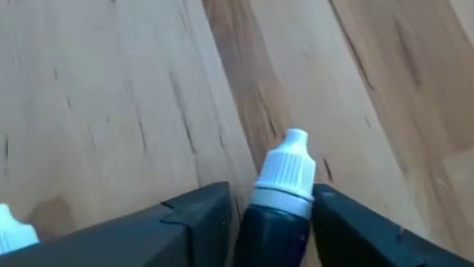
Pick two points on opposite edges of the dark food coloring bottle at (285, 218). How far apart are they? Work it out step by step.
Physical size: about 1.5 cm
Edge pixels: (245, 210), (310, 223)
Apparent size = sqrt((310 - 245)^2 + (223 - 210)^2) = 66 px
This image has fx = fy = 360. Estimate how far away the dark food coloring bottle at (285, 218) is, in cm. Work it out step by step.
Distance = focal length * physical size / apparent size = 360 * 1.5 / 66 = 8.2 cm
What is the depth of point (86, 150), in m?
0.094
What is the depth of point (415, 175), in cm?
9.7
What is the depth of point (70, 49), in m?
0.100
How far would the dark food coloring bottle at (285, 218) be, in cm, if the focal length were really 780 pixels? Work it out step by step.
Distance = focal length * physical size / apparent size = 780 * 1.5 / 66 = 17.7 cm
